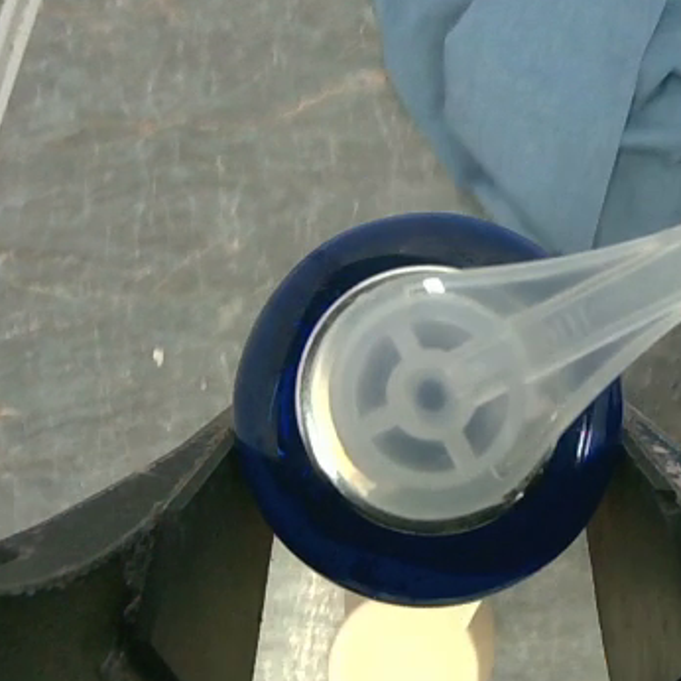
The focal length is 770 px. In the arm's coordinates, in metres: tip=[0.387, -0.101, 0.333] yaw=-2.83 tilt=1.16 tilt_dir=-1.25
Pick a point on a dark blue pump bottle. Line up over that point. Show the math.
Dark blue pump bottle: pixel (394, 565)
Going straight down, the gripper lands at: (431, 402)
Offset right in the image ≈ -0.004 m
Offset up in the image ≈ -0.029 m
Image right, in the arm's axes = (cos(yaw), sin(yaw)) = (cos(-2.83), sin(-2.83)) = (-0.952, -0.307)
Image up, in the arm's axes = (-sin(yaw), cos(yaw)) = (0.307, -0.952)
Move = offset right · image right + offset up · image up = -0.004 · (-0.952, -0.307) + (-0.029) · (0.307, -0.952) = (-0.005, 0.029) m
New position = tip + move = (0.387, -0.101) + (-0.005, 0.029) = (0.382, -0.072) m
Distance to move = √((-0.005)² + 0.029²) = 0.029 m
Lined up before moving (within 0.02 m)? 0.029 ≥ 0.02, so no
